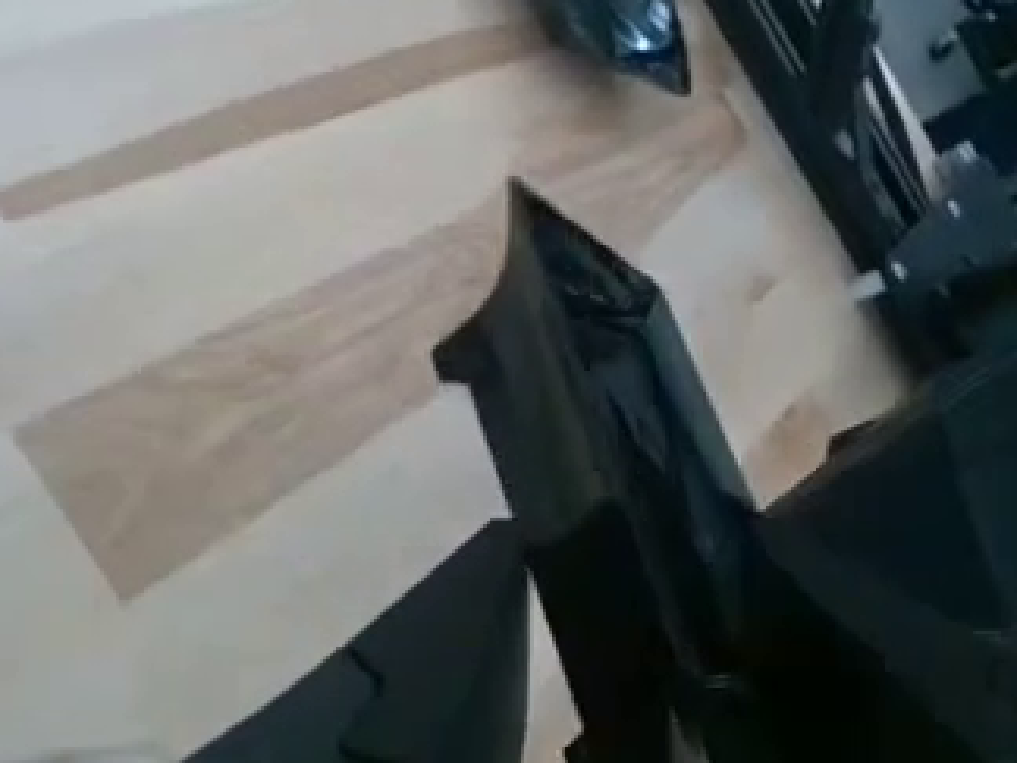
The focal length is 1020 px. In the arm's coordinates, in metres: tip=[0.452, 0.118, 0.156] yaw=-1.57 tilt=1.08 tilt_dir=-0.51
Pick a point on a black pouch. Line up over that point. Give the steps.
Black pouch: pixel (588, 416)
Spot straight below the gripper: (638, 565)
Error right in the image ≈ -0.016 m
Error up in the image ≈ 0.009 m
Image right, in the arm's axes = (cos(yaw), sin(yaw)) = (cos(-1.57), sin(-1.57)) = (0.001, -1.000)
Image up, in the arm's axes = (-sin(yaw), cos(yaw)) = (1.000, 0.001)
Move = error right × image right + error up × image up = -0.016 × (0.001, -1.000) + 0.009 × (1.000, 0.001) = (0.009, 0.016) m
Target = tip + move = (0.452, 0.118) + (0.009, 0.016) = (0.461, 0.134) m
Distance to move = √(0.009² + 0.016²) = 0.018 m
Lined up before moving (within 0.02 m)? 0.018 < 0.02, so yes
